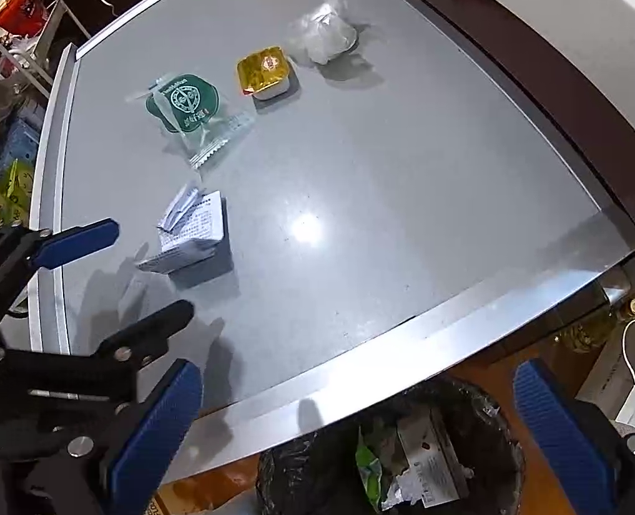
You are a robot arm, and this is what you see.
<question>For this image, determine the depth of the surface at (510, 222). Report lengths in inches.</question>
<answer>7.0 in.</answer>
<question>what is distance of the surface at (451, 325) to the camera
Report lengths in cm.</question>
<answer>16.6 cm.</answer>
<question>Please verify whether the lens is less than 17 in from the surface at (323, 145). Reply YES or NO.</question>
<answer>YES.</answer>
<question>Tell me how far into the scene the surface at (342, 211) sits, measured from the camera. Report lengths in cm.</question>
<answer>20.8 cm.</answer>
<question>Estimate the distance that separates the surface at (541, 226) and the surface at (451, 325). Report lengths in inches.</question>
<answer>2.8 in.</answer>
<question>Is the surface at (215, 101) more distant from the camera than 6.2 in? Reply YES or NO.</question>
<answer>YES.</answer>
